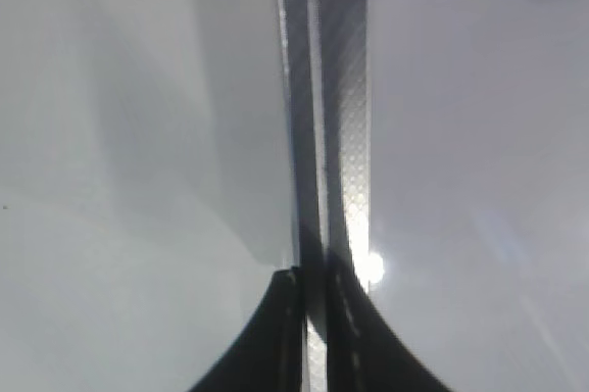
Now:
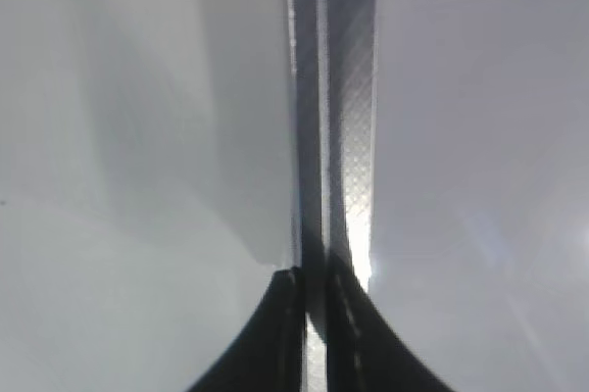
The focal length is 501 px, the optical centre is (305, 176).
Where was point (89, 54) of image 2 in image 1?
[96, 54]
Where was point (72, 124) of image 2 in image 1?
[80, 124]
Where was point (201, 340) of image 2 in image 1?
[210, 339]
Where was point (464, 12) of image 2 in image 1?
[473, 8]
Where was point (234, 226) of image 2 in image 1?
[241, 225]
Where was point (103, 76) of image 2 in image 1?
[110, 76]
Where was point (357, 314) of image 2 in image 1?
on the gripper
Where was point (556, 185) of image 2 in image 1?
[568, 183]
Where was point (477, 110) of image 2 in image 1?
[486, 107]
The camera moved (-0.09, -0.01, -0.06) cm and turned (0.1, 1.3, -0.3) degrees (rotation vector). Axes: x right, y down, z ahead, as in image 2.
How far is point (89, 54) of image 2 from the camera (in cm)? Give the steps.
In image 1: (96, 54)
Lens distortion: small
With the camera's turn undone = (96, 54) rotated by (-0.1, -1.3, 0.3) degrees = (83, 53)
Parallax in x = 83 − 89 = -6 px, too small to triangulate
Estimated depth ≈ 10.3 cm
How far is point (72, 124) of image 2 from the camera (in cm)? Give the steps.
In image 1: (80, 124)
Lens distortion: small
With the camera's turn undone = (80, 124) rotated by (-0.1, -1.3, 0.3) degrees = (67, 123)
Parallax in x = 67 − 72 = -5 px, too small to triangulate
Estimated depth ≈ 10.9 cm
